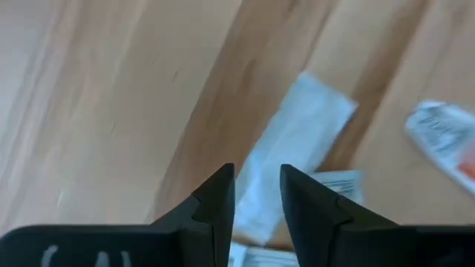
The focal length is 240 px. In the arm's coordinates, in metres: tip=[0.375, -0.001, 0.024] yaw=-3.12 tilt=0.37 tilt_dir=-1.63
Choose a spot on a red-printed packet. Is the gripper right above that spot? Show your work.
Red-printed packet: pixel (445, 133)
Where the gripper would land: (257, 172)
Offset right in the image ≈ 0.098 m
Offset up in the image ≈ 0.020 m
Image right, in the arm's axes = (cos(yaw), sin(yaw)) = (cos(-3.12), sin(-3.12)) = (-1.000, -0.022)
Image up, in the arm's axes = (-sin(yaw), cos(yaw)) = (0.022, -1.000)
Move = offset right × image right + offset up × image up = 0.098 × (-1.000, -0.022) + 0.020 × (0.022, -1.000) = (-0.098, -0.022) m
Goal = tip + move = (0.375, -0.001) + (-0.098, -0.022) = (0.277, -0.023) m
Length of the move = √((-0.098)² + (-0.022)²) = 0.100 m
Lined up (within 0.02 m)? 0.100 ≥ 0.02, so no
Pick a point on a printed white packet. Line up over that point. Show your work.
Printed white packet: pixel (338, 184)
Where the gripper would land: (257, 172)
Offset right in the image ≈ 0.042 m
Offset up in the image ≈ -0.007 m
Image right, in the arm's axes = (cos(yaw), sin(yaw)) = (cos(-3.12), sin(-3.12)) = (-1.000, -0.022)
Image up, in the arm's axes = (-sin(yaw), cos(yaw)) = (0.022, -1.000)
Move = offset right × image right + offset up × image up = 0.042 × (-1.000, -0.022) + (-0.007) × (0.022, -1.000) = (-0.042, 0.006) m
Goal = tip + move = (0.375, -0.001) + (-0.042, 0.006) = (0.333, 0.005) m
Length of the move = √((-0.042)² + 0.006²) = 0.042 m
Lined up before the move (within 0.02 m)? 0.042 ≥ 0.02, so no
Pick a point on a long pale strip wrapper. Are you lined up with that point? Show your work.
Long pale strip wrapper: pixel (292, 144)
Where the gripper would land: (257, 172)
Offset right in the image ≈ 0.017 m
Offset up in the image ≈ 0.015 m
Image right, in the arm's axes = (cos(yaw), sin(yaw)) = (cos(-3.12), sin(-3.12)) = (-1.000, -0.022)
Image up, in the arm's axes = (-sin(yaw), cos(yaw)) = (0.022, -1.000)
Move = offset right × image right + offset up × image up = 0.017 × (-1.000, -0.022) + 0.015 × (0.022, -1.000) = (-0.017, -0.015) m
Goal = tip + move = (0.375, -0.001) + (-0.017, -0.015) = (0.358, -0.016) m
Length of the move = √((-0.017)² + (-0.015)²) = 0.023 m
Lined up (within 0.02 m)? 0.023 ≥ 0.02, so no
